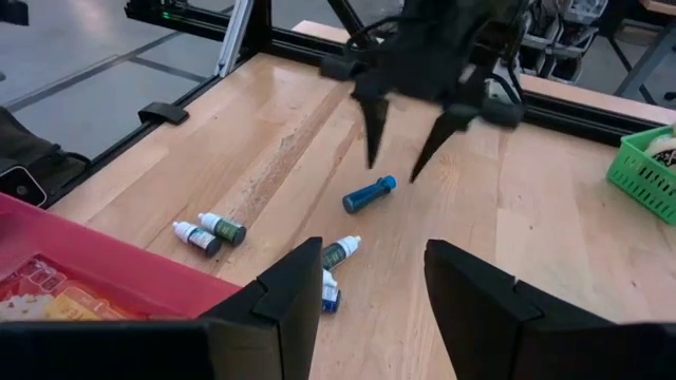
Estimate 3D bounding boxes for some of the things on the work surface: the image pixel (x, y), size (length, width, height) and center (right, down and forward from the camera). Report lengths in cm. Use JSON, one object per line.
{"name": "small dropper bottle", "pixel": [188, 232], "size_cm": [4.7, 1.5, 1.8], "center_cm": [-12.7, 4.5, 30.4]}

